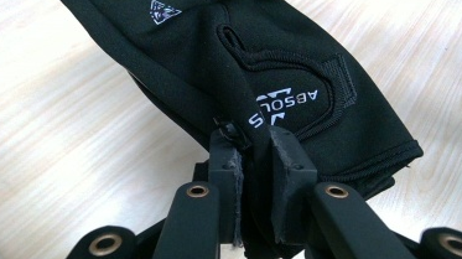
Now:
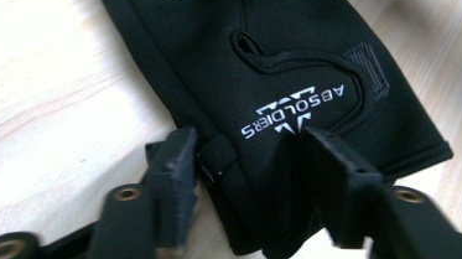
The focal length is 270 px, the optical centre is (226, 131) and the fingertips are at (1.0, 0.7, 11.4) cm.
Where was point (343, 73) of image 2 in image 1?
[318, 79]
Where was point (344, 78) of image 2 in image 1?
[318, 84]
